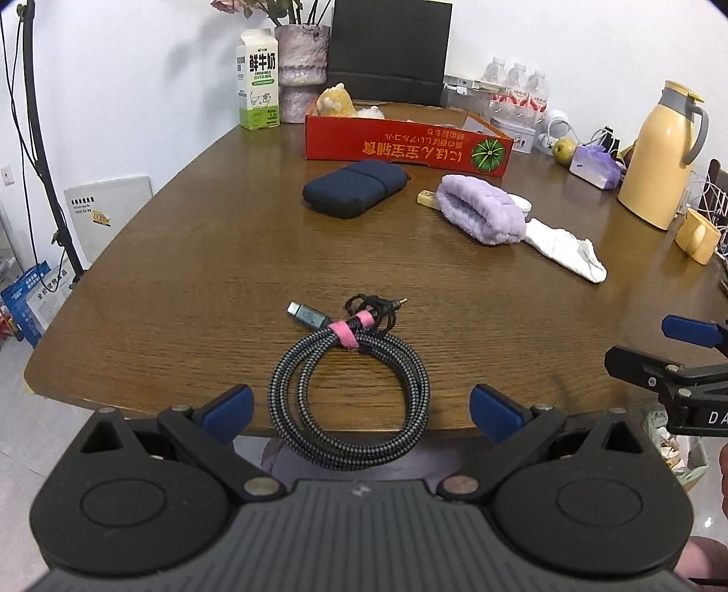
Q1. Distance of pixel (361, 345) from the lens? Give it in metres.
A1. approx. 0.207 meters

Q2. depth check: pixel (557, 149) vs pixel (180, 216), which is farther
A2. pixel (557, 149)

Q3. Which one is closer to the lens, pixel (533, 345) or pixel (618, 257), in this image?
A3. pixel (533, 345)

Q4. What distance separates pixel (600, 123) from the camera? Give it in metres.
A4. approx. 0.726 meters

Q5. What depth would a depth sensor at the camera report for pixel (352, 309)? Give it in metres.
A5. approx. 0.235 meters

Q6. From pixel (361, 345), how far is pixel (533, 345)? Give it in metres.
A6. approx. 0.130 meters

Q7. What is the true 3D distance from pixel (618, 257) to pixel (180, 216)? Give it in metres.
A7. approx. 0.548 meters

